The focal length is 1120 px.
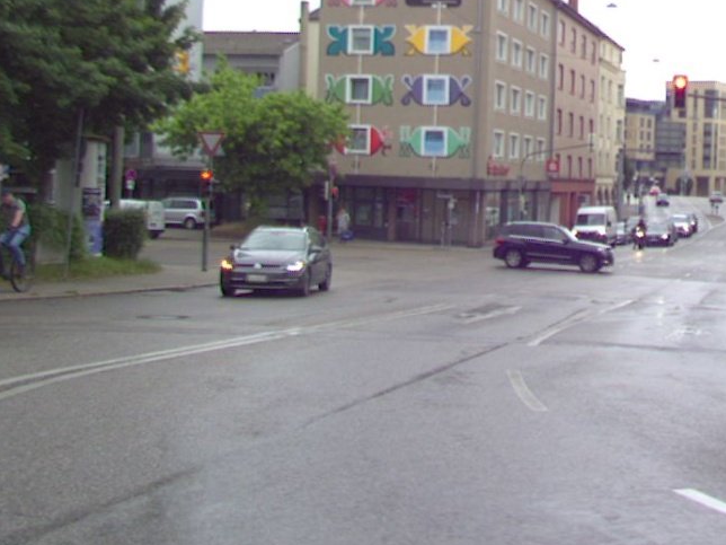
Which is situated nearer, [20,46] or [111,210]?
[20,46]

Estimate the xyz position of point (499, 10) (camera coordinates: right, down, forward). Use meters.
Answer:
(7.64, -14.39, 62.71)

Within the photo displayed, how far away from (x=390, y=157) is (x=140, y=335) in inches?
1954

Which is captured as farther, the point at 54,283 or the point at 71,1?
the point at 71,1

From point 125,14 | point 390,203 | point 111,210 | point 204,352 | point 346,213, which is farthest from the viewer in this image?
point 390,203

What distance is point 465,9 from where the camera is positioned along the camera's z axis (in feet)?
203

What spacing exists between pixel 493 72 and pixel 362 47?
7.85 meters

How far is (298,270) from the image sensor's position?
81.1ft

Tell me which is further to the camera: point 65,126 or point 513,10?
point 513,10

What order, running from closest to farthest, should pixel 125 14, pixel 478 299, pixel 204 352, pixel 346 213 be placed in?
pixel 204 352 → pixel 478 299 → pixel 125 14 → pixel 346 213

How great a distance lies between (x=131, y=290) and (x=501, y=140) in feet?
139

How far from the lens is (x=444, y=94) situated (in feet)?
206

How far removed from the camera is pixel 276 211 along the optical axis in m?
66.2

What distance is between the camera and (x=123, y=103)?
29.6 meters

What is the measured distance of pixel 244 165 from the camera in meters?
58.6

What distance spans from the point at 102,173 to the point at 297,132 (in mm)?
26028

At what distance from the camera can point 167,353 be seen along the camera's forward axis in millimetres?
13227

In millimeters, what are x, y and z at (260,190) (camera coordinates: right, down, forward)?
(-4956, -4119, 59189)

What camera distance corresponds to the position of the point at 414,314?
20955 millimetres

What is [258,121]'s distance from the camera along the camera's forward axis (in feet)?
184

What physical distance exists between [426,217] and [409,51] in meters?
9.95

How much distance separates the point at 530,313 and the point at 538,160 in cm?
5258

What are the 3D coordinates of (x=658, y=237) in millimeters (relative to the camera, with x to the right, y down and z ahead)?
(18020, -1929, 67174)
